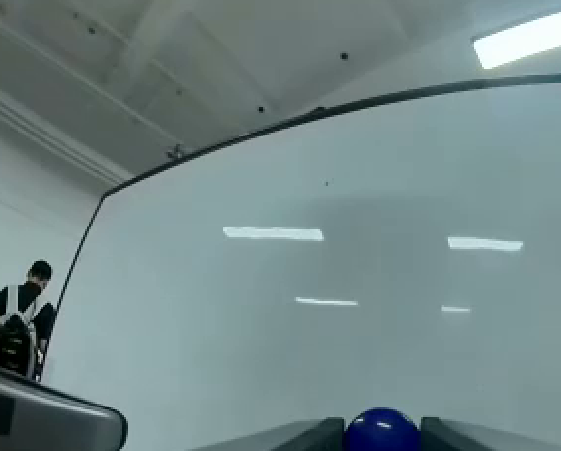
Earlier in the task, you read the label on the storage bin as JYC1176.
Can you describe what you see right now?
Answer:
I'm looking up at a large glossy white panel with a dark edge that reflects ceiling lights, with a shiny blue ball between dark gripper fingers at the bottom and a person wearing a backpack at the left.
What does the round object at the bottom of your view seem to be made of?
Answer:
Shiny plastic, or something similar
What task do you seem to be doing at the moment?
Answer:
Holding a blue ball up to a whiteboard-like panel
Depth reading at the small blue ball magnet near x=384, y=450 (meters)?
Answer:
~0.084 m.
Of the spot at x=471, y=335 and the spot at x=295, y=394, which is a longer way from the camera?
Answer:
The spot at x=295, y=394.
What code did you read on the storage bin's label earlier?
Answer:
JYC1176
